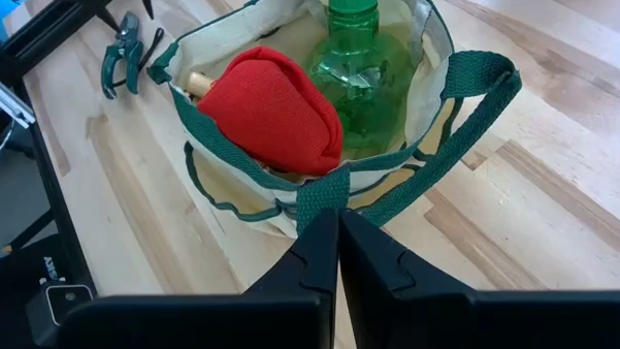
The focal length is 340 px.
Compared with the red glove at (271, 115), is the green spray bottle at (359, 61) farther from the camera? Return a boolean.
True

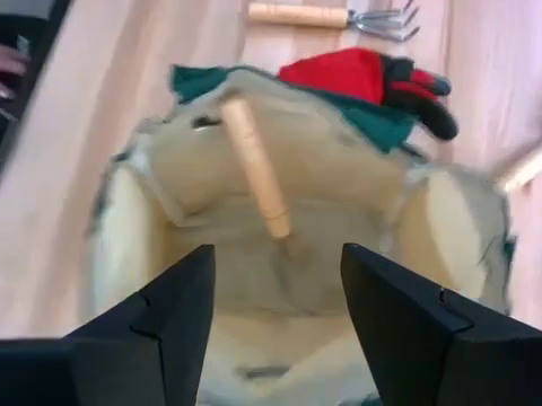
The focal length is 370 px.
Compared with the wooden tool handle at (255, 166), is the point at (71, 230) farther from the camera? Return a boolean.
True

